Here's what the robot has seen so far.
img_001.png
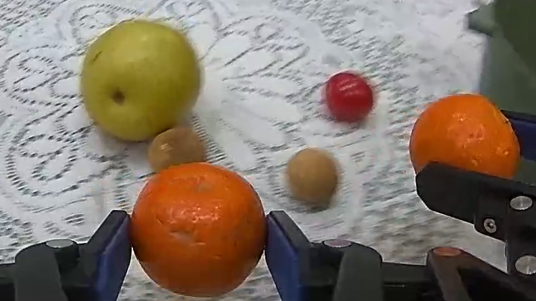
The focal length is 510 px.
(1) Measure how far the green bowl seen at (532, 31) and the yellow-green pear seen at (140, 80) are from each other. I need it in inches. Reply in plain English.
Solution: About 10.9 inches, straight-line.
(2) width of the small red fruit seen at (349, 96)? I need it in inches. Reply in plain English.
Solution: About 1.3 inches.
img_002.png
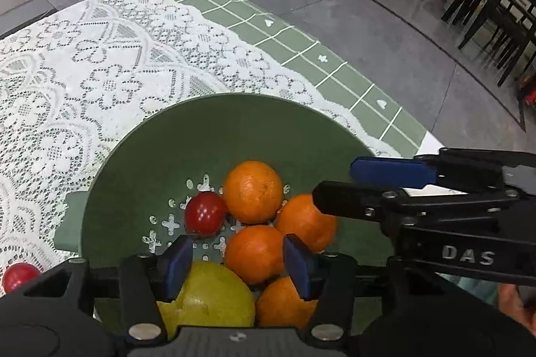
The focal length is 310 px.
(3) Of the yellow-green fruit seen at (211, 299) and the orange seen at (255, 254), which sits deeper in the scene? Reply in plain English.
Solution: The orange sits farther back.
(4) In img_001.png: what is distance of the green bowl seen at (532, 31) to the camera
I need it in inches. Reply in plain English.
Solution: 12.0 inches or so.
